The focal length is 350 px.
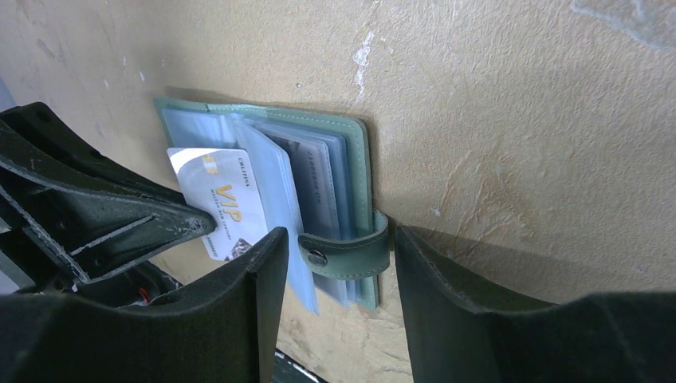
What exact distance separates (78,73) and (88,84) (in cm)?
1.7

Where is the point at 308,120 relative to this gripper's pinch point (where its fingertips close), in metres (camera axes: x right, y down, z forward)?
(-0.014, -0.049, 0.003)

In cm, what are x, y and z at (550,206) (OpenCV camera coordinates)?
(6.5, 0.3, 10.8)

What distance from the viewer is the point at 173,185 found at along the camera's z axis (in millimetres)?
288

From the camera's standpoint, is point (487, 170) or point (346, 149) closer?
point (487, 170)

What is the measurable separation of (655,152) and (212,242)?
221 millimetres

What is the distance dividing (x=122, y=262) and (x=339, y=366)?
159 millimetres

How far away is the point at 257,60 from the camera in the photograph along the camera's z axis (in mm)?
161

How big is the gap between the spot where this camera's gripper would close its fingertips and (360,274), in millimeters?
21

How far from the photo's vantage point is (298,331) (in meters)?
0.262

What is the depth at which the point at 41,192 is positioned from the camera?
0.189 m

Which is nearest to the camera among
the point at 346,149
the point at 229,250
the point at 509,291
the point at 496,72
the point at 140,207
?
the point at 509,291

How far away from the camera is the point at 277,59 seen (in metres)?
0.152

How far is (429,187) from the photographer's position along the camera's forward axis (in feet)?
0.435

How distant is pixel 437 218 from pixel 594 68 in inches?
2.76

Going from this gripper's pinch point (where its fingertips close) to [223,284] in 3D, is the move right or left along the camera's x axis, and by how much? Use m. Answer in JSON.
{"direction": "left", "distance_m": 0.028}

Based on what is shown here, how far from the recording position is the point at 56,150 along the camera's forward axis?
0.194 meters

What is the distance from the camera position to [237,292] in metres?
0.080

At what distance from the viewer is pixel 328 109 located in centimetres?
14.7

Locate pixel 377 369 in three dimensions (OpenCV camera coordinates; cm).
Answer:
(2.0, 10.7, 21.4)

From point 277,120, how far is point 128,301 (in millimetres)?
425

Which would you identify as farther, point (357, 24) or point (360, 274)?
point (360, 274)

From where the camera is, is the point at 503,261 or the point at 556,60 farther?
the point at 503,261

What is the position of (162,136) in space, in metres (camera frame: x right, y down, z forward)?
(-0.137, -0.046, 0.259)

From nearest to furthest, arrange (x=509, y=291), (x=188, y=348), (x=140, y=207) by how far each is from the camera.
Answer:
(x=188, y=348) → (x=509, y=291) → (x=140, y=207)

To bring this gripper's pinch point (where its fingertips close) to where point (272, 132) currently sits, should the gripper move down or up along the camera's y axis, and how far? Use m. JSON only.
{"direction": "up", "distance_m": 0.046}

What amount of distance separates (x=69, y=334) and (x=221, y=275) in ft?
0.186
